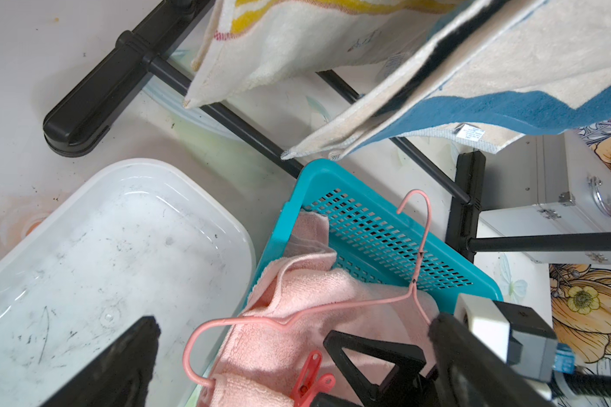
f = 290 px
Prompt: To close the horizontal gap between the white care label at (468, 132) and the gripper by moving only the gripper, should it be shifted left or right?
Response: Right.

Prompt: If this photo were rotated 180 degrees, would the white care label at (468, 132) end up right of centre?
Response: No.

